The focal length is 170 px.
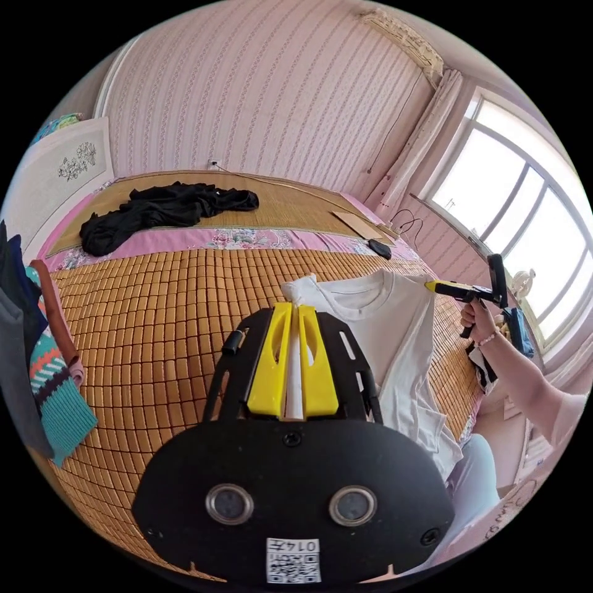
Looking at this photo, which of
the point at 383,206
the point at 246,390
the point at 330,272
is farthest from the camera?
the point at 383,206

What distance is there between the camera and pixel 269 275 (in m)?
0.46

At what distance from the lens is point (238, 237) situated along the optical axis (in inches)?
20.80

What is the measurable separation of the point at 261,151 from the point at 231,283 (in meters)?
1.17

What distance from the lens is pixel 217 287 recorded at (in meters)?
0.38

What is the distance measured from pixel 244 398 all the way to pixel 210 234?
0.57m

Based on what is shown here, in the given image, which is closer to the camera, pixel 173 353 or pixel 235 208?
pixel 173 353

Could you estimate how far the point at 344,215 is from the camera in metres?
1.00

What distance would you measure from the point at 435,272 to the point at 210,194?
182.9 centimetres

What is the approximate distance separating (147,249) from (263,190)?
74.0 cm

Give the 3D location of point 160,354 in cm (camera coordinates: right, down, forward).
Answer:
(-25.1, 9.4, 24.5)

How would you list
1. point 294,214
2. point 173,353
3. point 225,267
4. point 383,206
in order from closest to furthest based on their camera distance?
1. point 173,353
2. point 225,267
3. point 294,214
4. point 383,206

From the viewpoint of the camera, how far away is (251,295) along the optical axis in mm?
400

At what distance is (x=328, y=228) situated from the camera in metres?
0.79

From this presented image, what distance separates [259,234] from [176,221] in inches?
11.68

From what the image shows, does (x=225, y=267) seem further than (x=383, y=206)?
No

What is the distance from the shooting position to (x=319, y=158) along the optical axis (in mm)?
1138

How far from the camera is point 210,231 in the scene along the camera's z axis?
505 millimetres

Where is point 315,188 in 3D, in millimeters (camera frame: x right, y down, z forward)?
(129, -921, 1243)

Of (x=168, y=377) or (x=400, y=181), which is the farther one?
(x=400, y=181)

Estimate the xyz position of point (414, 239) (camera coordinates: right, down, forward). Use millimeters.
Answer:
(1146, -617, 1456)

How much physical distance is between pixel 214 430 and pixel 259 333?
2.14 inches

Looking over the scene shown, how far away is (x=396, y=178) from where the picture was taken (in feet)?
4.25
